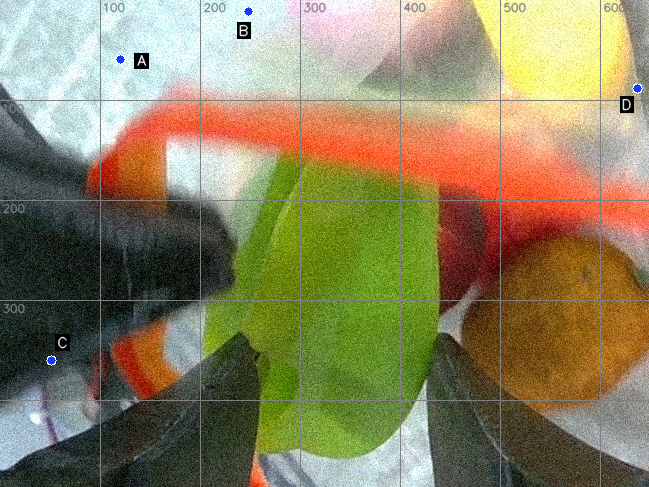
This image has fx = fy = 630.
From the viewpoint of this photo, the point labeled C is 10.8cm away.
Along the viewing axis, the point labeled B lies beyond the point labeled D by 13.3cm.
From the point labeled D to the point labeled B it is 22.5cm.
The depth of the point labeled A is 45.0cm.
